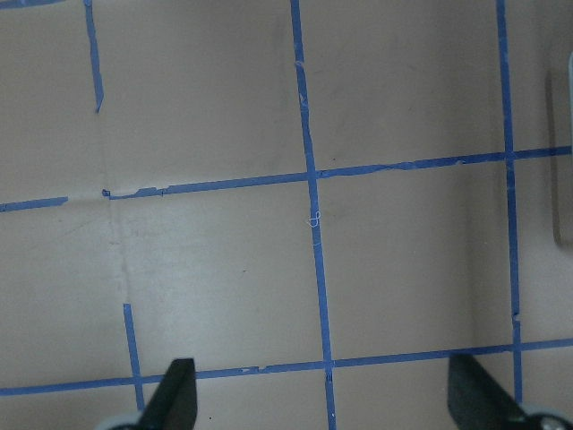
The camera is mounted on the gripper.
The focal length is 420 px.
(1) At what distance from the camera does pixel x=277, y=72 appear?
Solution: Maybe 493 mm.
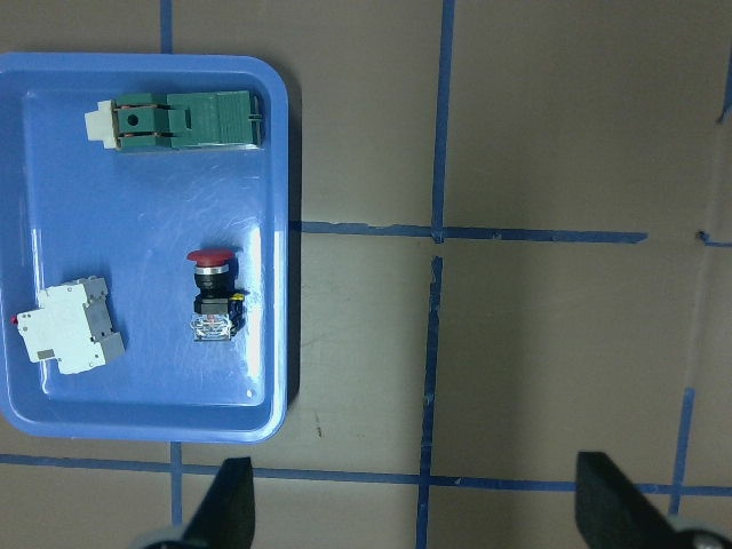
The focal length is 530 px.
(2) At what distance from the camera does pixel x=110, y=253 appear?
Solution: Maybe 484 mm.
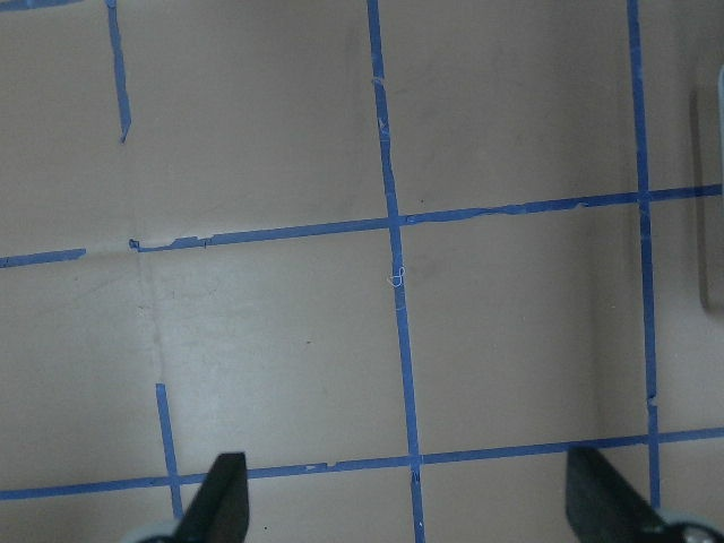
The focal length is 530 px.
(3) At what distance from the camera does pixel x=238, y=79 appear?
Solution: Maybe 494 mm.
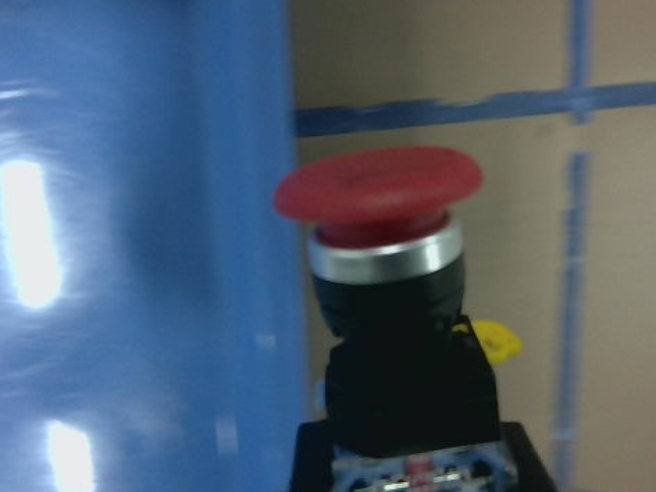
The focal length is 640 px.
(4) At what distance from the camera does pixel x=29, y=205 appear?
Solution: Maybe 214 mm.
